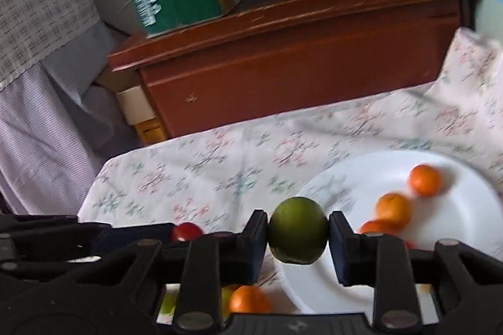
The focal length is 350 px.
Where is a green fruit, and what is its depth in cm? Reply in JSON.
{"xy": [297, 228], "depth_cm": 13.3}
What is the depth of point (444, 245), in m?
0.085
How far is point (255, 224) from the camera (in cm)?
12.5
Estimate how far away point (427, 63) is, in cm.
42.3
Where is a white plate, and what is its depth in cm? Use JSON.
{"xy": [468, 214], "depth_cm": 28.2}
